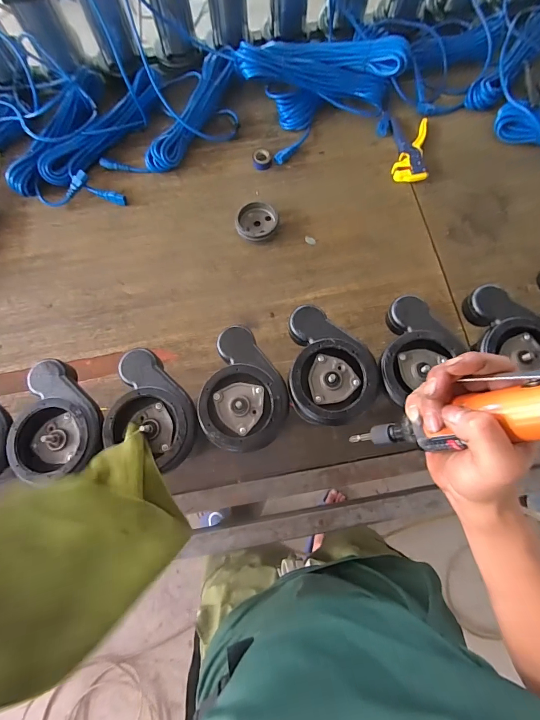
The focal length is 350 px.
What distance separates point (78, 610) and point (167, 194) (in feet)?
2.517

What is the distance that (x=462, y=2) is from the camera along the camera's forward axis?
85.1 centimetres

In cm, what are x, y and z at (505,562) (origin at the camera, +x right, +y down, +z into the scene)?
(19.0, 16.4, 28.0)

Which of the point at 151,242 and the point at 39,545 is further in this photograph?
the point at 151,242

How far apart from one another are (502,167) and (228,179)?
1.981 ft

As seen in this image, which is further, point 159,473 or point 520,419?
point 159,473

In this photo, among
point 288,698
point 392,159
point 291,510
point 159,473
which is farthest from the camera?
point 291,510

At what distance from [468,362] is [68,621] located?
1.289 feet

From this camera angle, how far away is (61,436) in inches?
18.62

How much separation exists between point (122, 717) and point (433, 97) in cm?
221.8

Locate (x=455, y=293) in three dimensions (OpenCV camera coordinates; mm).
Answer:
(372, -133, 696)

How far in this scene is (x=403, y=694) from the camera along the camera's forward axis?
270 mm

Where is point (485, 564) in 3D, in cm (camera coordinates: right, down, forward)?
(18.5, 17.6, 29.8)

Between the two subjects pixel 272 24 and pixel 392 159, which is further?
pixel 272 24

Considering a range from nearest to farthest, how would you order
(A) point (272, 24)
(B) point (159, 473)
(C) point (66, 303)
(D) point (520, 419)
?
(D) point (520, 419) → (B) point (159, 473) → (C) point (66, 303) → (A) point (272, 24)

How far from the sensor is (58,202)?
0.776 m

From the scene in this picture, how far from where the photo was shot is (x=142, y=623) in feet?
4.358

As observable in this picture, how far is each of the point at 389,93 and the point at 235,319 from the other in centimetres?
67.2

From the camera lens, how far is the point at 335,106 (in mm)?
827

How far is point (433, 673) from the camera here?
0.282m

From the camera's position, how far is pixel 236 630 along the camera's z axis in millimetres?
460

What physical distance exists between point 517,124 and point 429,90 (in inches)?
8.86

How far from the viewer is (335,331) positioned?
48.5 centimetres
